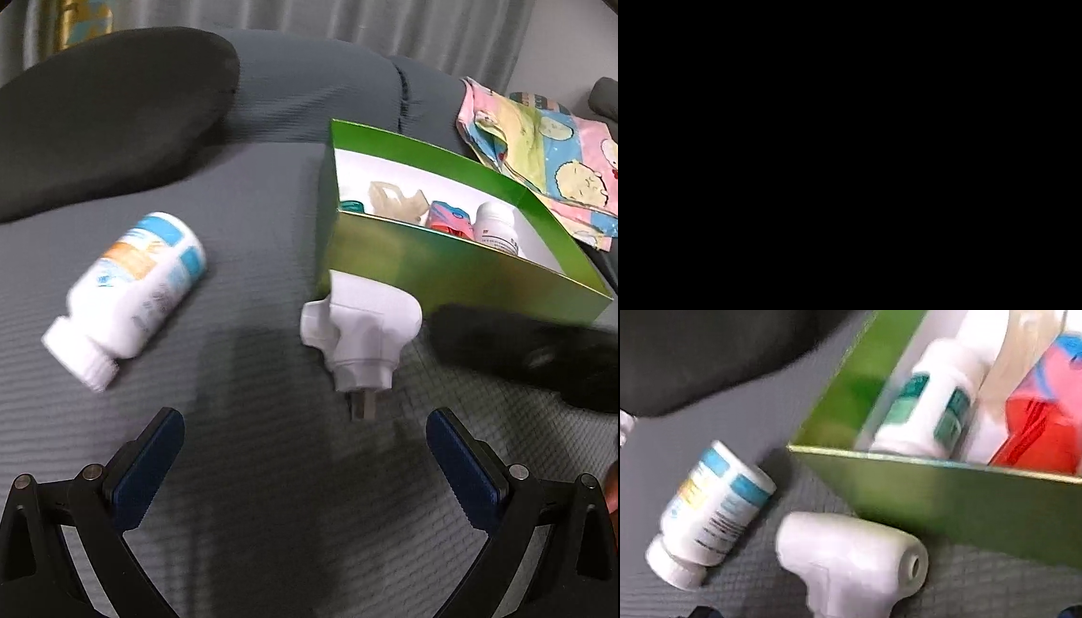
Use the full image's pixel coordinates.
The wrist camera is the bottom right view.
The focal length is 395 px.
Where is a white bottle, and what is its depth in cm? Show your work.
Pixel: (932, 400)
Edges: (902, 389), (965, 424)
Size in pixels = √((965 − 902)² + (424 − 389)²) = 72 px
Physical size ≈ 3.7 cm
Distance from the camera = focal length × physical size ÷ size in pixels = 395 × 3.7 ÷ 72 = 20.3 cm
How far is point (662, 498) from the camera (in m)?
0.332
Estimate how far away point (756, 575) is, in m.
0.231
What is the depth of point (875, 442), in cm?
19.5
